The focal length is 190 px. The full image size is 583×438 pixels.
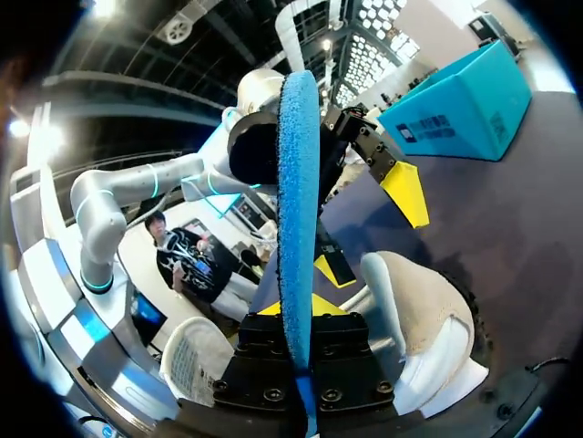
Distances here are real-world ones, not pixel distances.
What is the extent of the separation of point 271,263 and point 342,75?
24.873ft

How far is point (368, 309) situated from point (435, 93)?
0.32 m

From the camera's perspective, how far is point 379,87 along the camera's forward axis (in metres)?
5.09

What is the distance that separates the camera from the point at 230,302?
1.46m

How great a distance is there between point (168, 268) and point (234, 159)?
167.3 cm

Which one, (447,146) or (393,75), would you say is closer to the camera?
(447,146)

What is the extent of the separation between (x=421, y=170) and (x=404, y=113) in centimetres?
13.2

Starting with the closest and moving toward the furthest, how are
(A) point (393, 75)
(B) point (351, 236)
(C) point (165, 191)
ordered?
(B) point (351, 236) < (C) point (165, 191) < (A) point (393, 75)

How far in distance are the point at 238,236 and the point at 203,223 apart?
0.85 metres

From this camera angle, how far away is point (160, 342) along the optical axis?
5.217 ft

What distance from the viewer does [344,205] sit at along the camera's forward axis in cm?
59.9

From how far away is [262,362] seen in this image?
60 mm

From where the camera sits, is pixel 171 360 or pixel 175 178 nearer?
pixel 171 360

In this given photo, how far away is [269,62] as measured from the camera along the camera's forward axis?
4209mm

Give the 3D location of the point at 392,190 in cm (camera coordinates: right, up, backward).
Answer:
(5.2, 2.0, -10.5)

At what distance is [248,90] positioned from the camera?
0.23 m

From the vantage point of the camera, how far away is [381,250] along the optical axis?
28.2 cm

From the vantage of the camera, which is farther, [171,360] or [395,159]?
[395,159]

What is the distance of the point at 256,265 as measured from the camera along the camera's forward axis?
3.32m

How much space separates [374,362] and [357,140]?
0.449 ft

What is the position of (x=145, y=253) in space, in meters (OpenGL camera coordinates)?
(-2.511, -0.453, -2.233)

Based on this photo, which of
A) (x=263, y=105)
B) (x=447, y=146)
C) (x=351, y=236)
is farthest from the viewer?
(x=351, y=236)

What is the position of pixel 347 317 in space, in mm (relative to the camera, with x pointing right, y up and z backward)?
(20, -44, -82)
